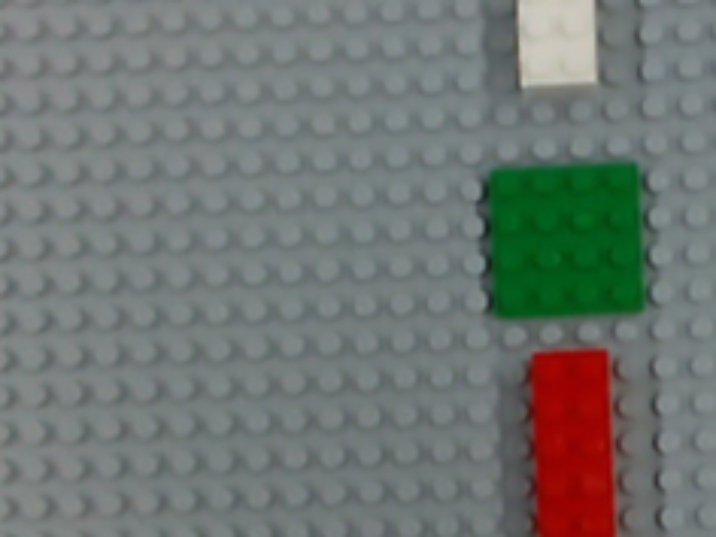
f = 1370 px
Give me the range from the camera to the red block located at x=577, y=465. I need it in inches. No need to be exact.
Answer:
11 inches.
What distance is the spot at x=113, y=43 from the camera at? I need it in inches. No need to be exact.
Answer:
12 inches.
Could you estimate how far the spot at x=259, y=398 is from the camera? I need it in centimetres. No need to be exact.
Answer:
30 centimetres.
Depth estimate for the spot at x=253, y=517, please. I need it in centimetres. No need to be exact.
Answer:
29 centimetres.
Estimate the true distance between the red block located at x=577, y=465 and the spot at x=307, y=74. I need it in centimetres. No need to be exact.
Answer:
10 centimetres.
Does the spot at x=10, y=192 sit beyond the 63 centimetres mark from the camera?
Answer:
Nope.
